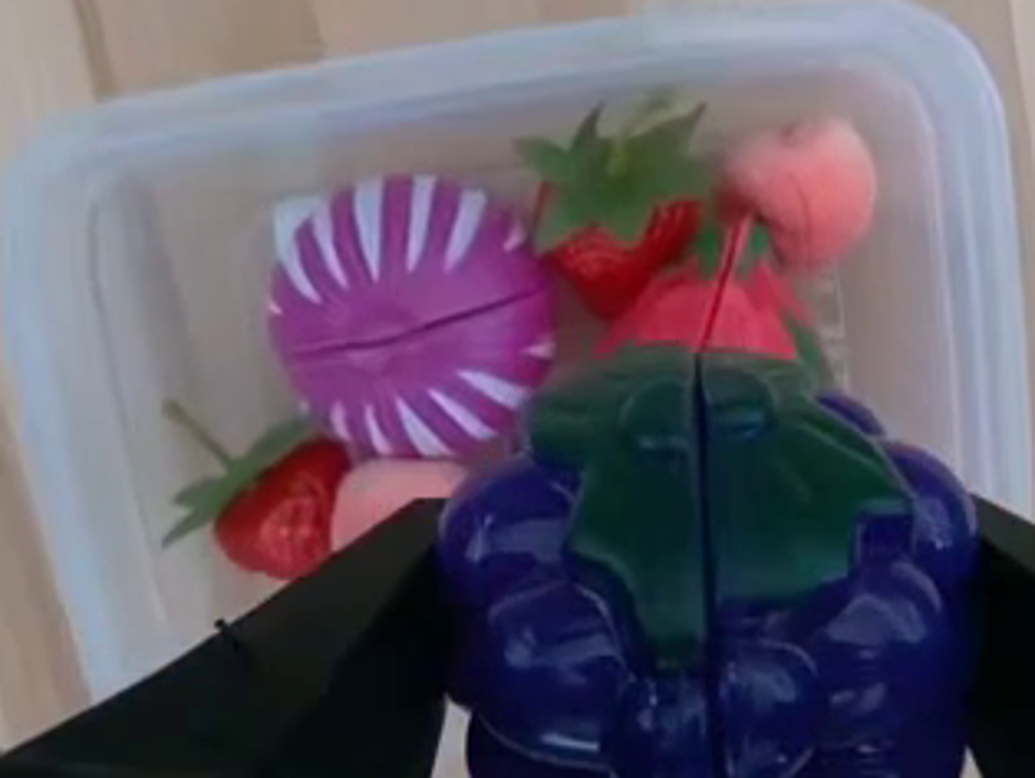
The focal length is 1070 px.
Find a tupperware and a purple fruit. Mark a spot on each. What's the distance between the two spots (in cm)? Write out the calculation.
Tupperware: pixel (786, 60), depth ~ 17.4 cm
Purple fruit: pixel (410, 288), depth ~ 19.0 cm
Offset in the image plane ~ 7.3 cm
Depth offset = 19.0 - 17.4 = 1.6 cm
Straight-line distance = sqrt(offset in the image plane**2 + depth offset**2) = sqrt(7.3**2 + 1.6**2) = 7.5 cm
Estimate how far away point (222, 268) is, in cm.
23.6
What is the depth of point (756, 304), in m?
0.19
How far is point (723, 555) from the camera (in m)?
0.08
